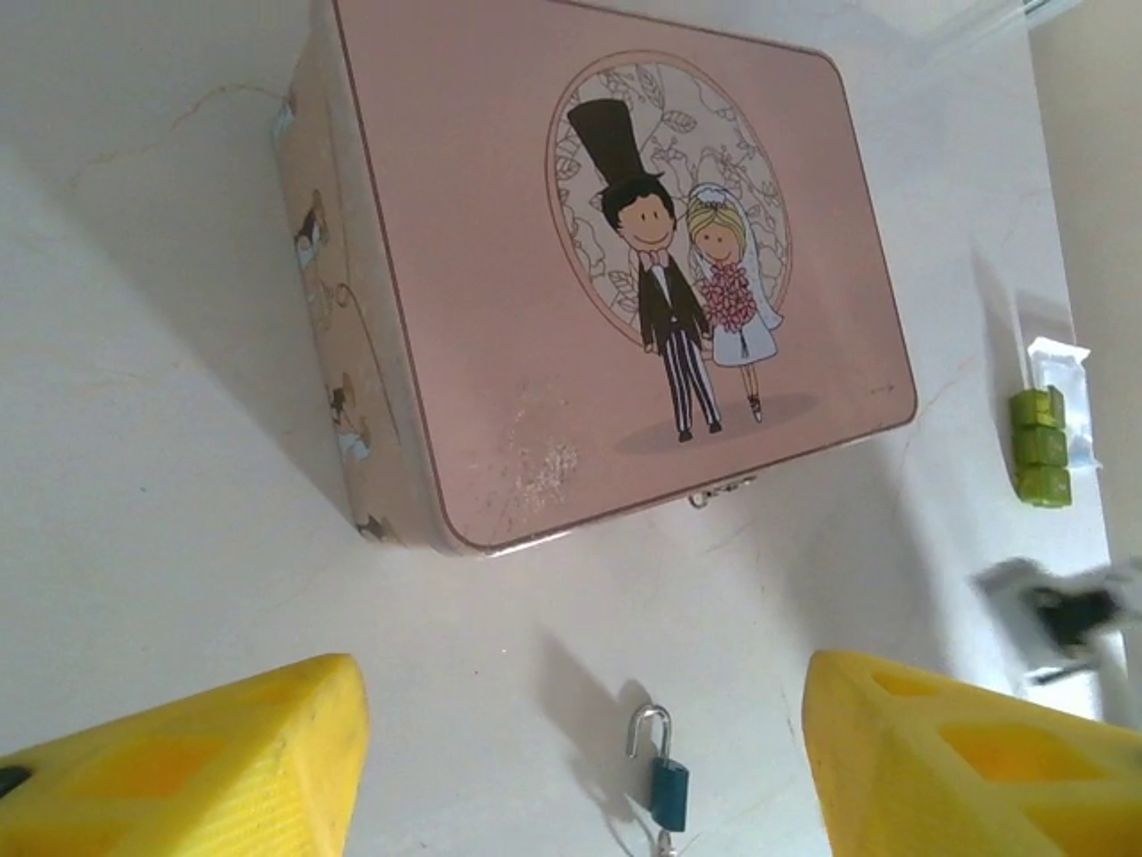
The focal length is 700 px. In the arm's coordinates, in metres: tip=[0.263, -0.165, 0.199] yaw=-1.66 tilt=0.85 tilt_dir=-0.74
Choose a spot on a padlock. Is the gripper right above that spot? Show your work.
Padlock: at (666, 786)
Going straight down, the gripper lands at: (278, 615)
Gap right in the picture ≈ 0.163 m
Gap up in the picture ≈ -0.080 m
Picture right, in the arm's axes = (cos(yaw), sin(yaw)) = (cos(-1.66), sin(-1.66)) = (-0.089, -0.996)
Picture up, in the arm's axes = (-sin(yaw), cos(yaw)) = (0.996, -0.089)
Move = gap right · picture right + gap up · picture up = 0.163 · (-0.089, -0.996) + (-0.080) · (0.996, -0.089) = (-0.094, -0.155) m
New position = tip + move = (0.263, -0.165) + (-0.094, -0.155) = (0.169, -0.320) m
Length of the move = √((-0.094)² + (-0.155)²) = 0.181 m
Lined up (within 0.02 m)? 0.181 ≥ 0.02, so no
